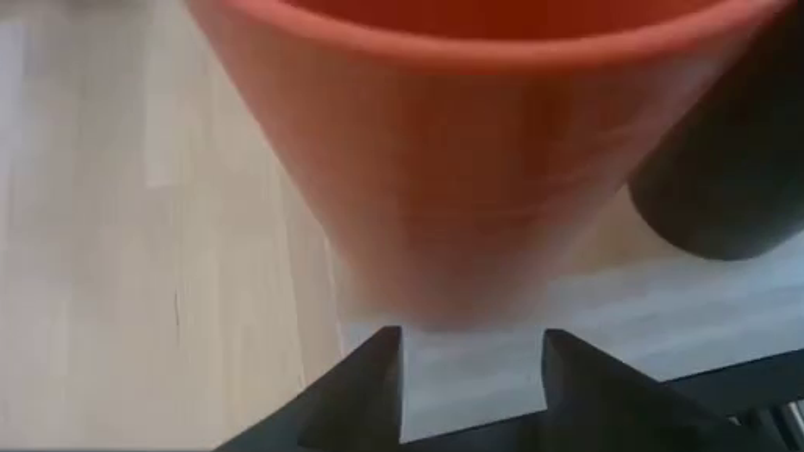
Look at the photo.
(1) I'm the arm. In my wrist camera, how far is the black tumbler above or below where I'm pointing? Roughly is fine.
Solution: 5cm up.
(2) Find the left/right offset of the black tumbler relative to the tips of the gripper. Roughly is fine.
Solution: 7cm right.
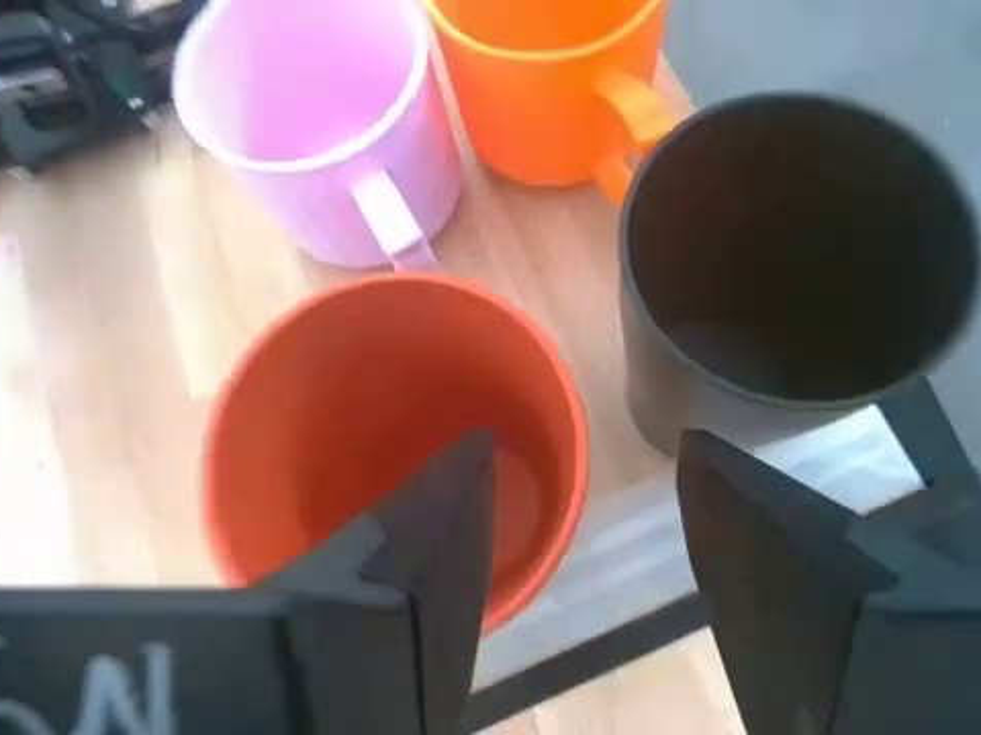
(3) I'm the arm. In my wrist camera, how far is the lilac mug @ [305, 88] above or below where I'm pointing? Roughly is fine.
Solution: 7cm up.
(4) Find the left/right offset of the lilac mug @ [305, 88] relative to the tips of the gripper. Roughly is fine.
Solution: 10cm left.
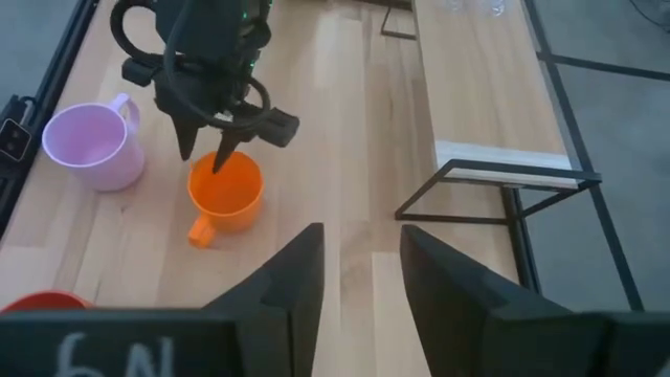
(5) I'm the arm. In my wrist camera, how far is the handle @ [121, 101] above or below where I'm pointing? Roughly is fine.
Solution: 1cm up.
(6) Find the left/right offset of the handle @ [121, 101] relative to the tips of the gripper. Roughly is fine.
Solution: 28cm left.
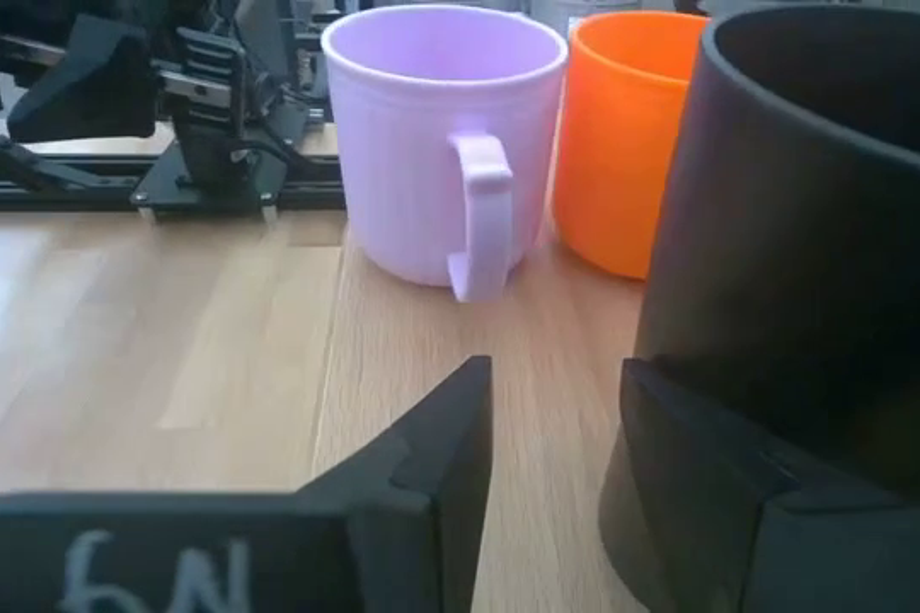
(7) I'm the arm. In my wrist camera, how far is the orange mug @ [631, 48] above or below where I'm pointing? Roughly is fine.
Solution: 8cm up.
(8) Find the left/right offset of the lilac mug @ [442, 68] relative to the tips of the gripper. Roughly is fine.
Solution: 4cm left.
